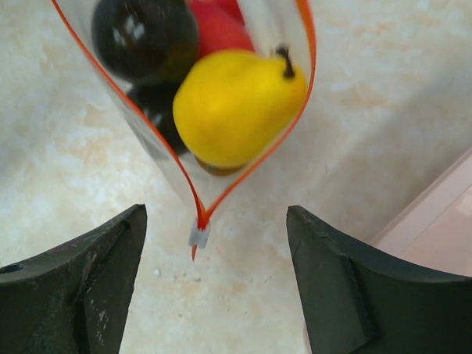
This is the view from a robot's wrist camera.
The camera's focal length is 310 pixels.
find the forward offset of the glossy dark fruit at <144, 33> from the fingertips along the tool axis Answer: 0.075 metres
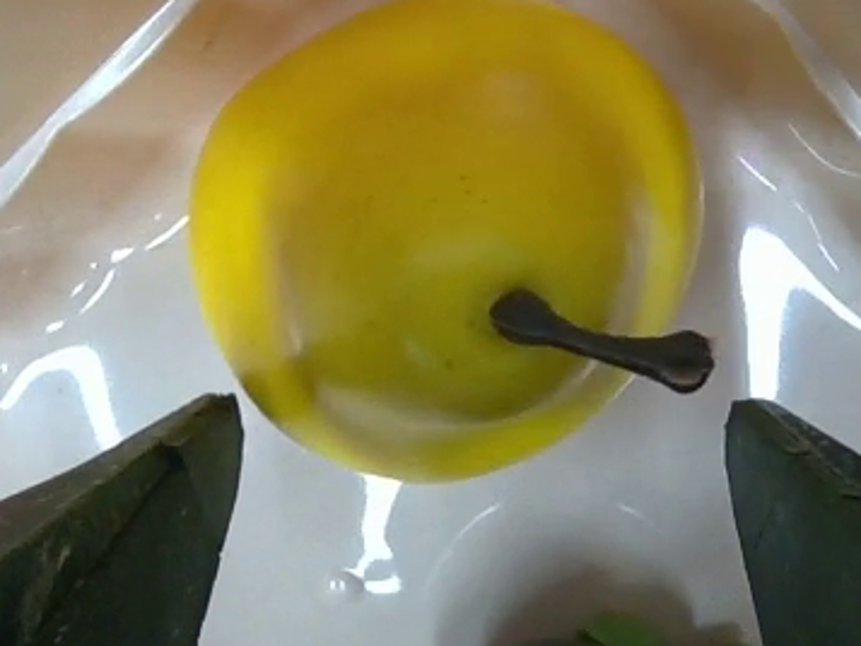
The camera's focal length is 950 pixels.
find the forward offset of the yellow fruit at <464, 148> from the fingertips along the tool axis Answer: 0.022 metres
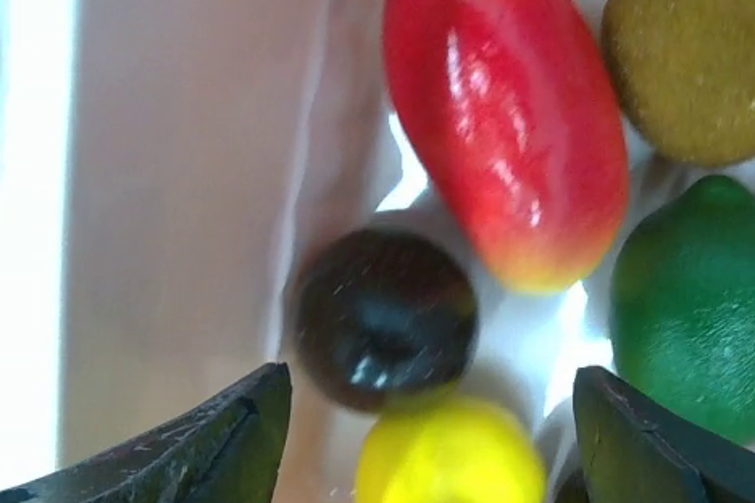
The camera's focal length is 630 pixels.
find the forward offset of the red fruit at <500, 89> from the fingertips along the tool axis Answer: 0.068 metres
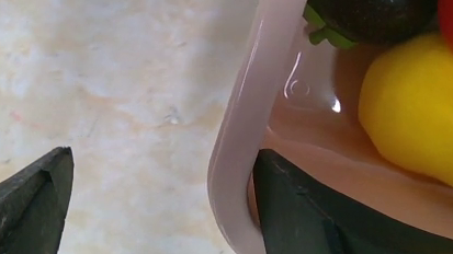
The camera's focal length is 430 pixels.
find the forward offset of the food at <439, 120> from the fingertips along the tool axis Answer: 0.023 metres
